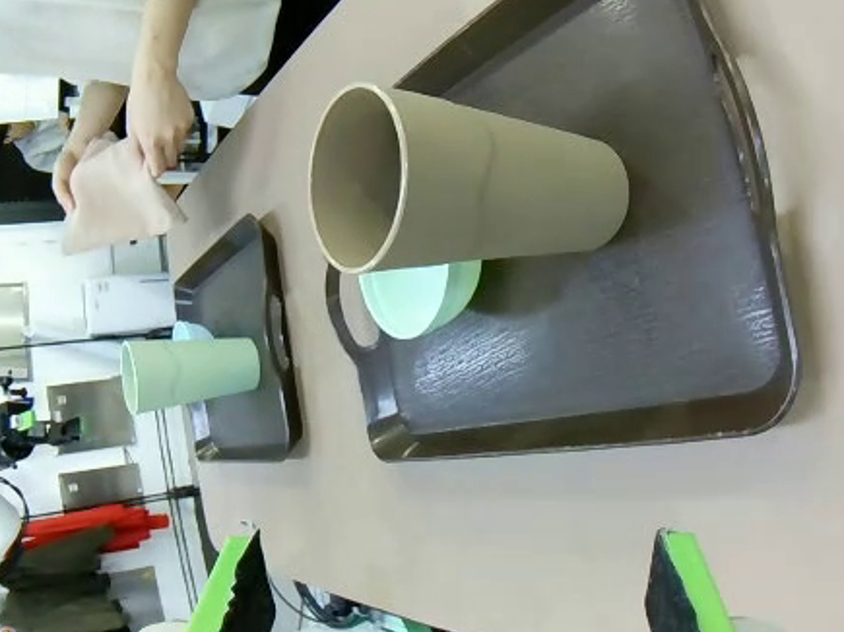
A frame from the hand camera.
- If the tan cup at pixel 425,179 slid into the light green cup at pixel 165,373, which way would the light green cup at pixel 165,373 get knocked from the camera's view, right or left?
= left
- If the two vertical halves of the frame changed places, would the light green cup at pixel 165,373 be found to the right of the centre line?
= yes
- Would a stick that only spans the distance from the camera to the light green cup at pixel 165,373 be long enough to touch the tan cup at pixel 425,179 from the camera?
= yes
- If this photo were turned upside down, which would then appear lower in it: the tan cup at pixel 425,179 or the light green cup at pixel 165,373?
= the tan cup
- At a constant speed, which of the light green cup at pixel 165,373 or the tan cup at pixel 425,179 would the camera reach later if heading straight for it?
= the light green cup
